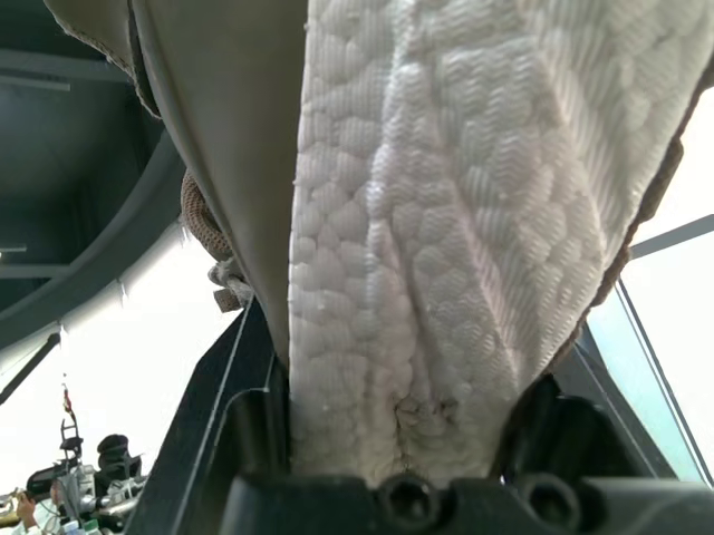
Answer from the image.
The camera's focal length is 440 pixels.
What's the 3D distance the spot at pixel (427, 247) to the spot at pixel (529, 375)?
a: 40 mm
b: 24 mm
b
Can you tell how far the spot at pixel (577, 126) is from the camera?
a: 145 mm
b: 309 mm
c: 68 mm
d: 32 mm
c
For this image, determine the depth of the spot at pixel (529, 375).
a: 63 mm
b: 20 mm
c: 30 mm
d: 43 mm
a
